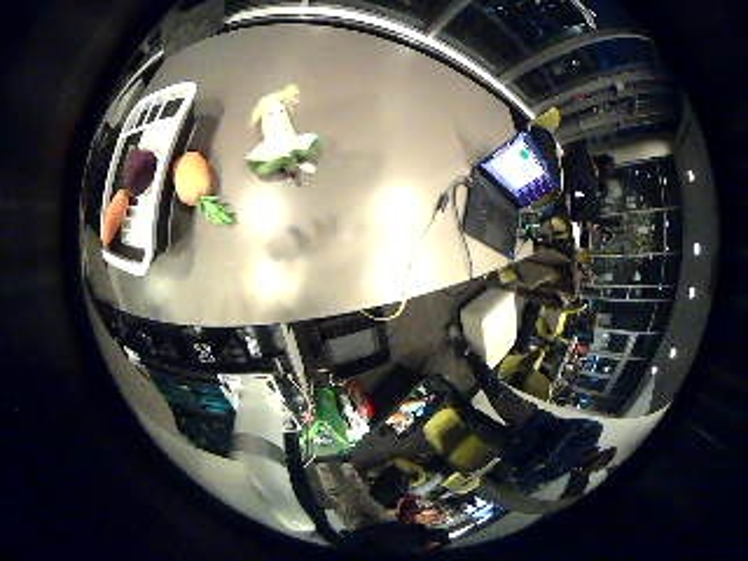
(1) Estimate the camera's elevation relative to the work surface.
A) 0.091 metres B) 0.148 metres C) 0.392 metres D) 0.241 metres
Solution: C)
